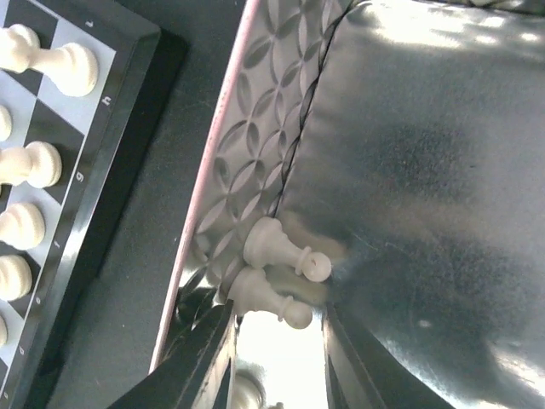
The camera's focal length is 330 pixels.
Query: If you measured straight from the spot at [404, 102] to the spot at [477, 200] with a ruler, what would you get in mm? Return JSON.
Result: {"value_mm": 32}
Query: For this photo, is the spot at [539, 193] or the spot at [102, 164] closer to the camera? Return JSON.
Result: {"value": "spot at [539, 193]"}
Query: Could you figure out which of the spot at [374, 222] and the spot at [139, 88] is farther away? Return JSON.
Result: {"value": "spot at [139, 88]"}
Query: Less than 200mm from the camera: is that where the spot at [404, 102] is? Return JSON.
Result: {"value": true}
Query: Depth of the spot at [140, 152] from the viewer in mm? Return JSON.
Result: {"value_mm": 129}
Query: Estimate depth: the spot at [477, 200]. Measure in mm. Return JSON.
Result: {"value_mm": 83}
